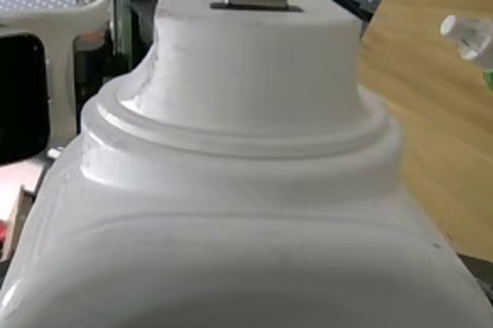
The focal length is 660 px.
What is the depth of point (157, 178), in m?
0.069
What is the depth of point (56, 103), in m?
0.209
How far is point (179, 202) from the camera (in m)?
0.068
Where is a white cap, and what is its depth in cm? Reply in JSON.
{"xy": [485, 41], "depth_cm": 40.2}
